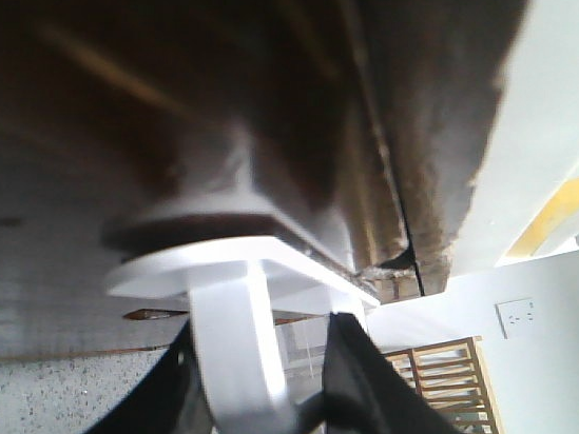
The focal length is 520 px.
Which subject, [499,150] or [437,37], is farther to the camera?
[499,150]

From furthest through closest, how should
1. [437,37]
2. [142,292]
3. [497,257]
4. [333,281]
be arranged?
1. [497,257]
2. [333,281]
3. [142,292]
4. [437,37]

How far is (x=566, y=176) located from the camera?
11.4 cm

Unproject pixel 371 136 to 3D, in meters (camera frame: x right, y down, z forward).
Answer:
(0.010, -0.010, 0.062)

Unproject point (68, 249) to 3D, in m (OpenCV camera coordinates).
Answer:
(-0.033, 0.005, 0.077)

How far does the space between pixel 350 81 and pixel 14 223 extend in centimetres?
4.4

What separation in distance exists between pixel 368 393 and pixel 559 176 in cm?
6.5

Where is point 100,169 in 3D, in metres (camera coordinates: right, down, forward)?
(-0.020, -0.005, 0.054)

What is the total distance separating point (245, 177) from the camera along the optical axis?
64mm

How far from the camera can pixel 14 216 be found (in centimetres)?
6.1

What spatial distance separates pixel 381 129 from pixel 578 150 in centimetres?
5.4

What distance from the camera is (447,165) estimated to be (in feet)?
0.261

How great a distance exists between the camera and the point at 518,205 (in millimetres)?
132

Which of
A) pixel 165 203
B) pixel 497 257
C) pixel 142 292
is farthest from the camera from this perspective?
pixel 497 257

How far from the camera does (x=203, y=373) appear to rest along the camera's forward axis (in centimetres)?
8.6

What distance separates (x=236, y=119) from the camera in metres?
0.050

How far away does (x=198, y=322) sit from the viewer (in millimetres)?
90

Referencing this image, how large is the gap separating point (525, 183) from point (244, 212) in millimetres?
66

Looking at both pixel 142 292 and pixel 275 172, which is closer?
pixel 275 172

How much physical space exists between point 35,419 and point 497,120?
10.78 inches

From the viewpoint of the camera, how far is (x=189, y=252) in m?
0.079

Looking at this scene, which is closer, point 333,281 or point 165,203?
point 165,203
